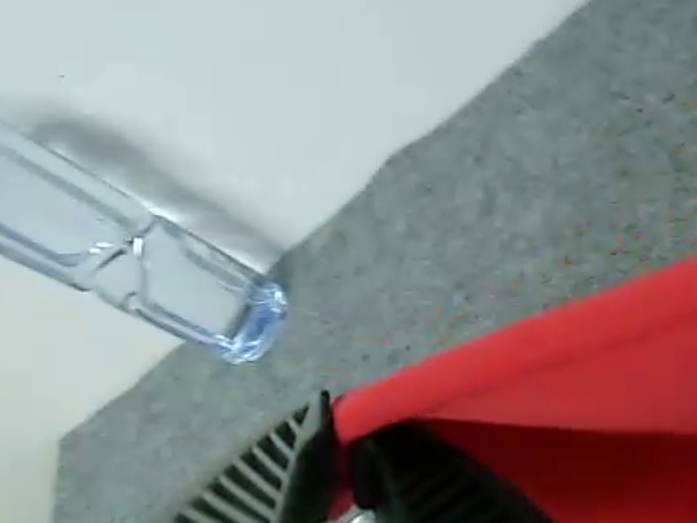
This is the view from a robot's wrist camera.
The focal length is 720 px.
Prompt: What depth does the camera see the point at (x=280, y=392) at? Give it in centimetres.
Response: 44.0 cm

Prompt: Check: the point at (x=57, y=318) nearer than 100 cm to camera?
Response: Yes

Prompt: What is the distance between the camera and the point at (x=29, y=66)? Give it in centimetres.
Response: 40.1 cm

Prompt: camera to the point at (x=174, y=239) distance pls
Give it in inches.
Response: 17.6 in

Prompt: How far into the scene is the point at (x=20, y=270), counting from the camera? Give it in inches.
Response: 19.3 in

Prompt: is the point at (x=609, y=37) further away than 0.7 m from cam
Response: No

